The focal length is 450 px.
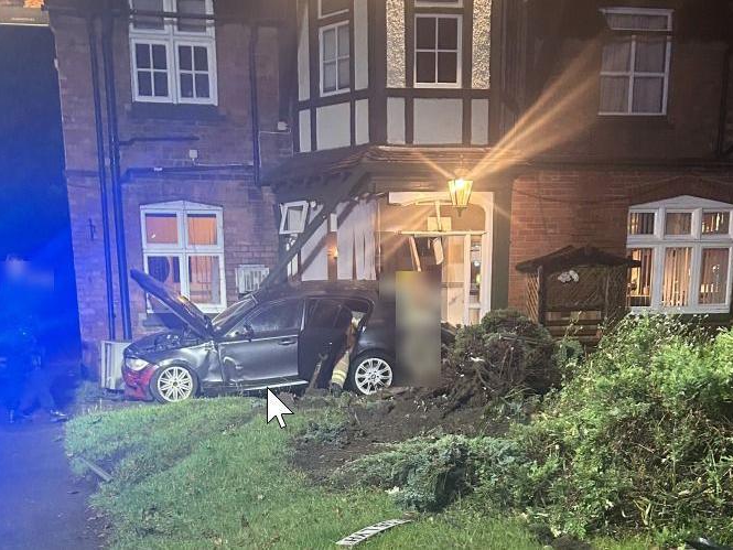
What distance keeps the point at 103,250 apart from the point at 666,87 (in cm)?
943

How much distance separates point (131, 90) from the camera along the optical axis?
7031 millimetres

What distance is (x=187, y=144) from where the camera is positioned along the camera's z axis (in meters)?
7.27

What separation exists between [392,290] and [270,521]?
3715 mm

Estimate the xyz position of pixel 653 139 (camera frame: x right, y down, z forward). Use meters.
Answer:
(4.60, -2.18, 7.45)

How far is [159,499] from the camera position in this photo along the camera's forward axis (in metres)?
3.49

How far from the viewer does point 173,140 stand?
7.22 meters

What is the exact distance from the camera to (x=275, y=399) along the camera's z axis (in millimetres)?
5523

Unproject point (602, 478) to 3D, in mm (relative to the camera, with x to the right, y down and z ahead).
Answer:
(1469, 1276, 2873)

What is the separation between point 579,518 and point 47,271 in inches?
397

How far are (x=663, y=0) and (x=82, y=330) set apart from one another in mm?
10619

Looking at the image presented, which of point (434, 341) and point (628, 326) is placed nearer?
point (628, 326)

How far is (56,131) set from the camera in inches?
382

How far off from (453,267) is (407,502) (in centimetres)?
454

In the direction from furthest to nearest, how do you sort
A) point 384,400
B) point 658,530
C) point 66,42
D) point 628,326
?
point 66,42, point 384,400, point 628,326, point 658,530

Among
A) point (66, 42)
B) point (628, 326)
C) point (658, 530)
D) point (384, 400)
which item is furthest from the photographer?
point (66, 42)

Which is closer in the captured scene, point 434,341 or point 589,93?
point 434,341

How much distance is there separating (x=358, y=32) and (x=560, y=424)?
583 cm

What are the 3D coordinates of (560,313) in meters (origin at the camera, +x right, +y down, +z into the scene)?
(2.96, 0.59, 7.00)

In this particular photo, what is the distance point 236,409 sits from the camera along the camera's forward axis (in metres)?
5.25

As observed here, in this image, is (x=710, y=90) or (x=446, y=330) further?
(x=710, y=90)

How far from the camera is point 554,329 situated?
6967 millimetres

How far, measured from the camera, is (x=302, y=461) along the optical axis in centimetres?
408
